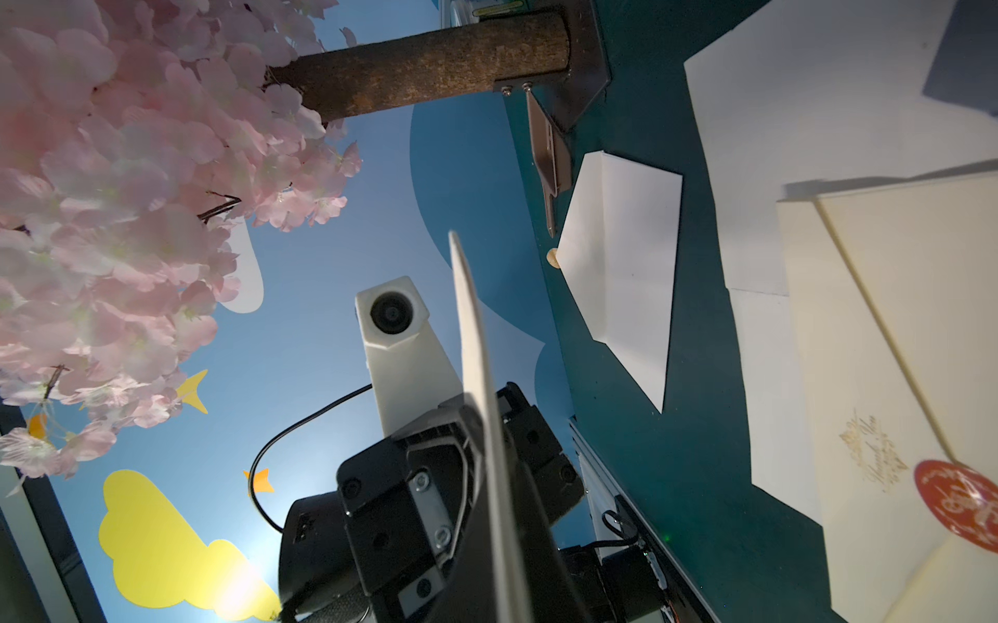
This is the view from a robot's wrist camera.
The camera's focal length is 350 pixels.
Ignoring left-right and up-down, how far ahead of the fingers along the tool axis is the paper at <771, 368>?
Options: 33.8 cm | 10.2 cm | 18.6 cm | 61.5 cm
10.2 cm
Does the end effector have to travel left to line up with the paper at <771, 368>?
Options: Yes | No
No
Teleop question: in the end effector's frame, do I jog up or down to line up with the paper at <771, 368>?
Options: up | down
down
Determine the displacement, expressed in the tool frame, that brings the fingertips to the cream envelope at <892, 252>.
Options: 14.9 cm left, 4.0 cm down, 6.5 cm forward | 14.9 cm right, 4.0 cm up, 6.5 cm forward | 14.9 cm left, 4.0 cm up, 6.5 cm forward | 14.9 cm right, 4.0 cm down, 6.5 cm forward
14.9 cm right, 4.0 cm up, 6.5 cm forward
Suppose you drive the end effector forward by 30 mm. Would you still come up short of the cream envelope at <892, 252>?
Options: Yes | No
Yes
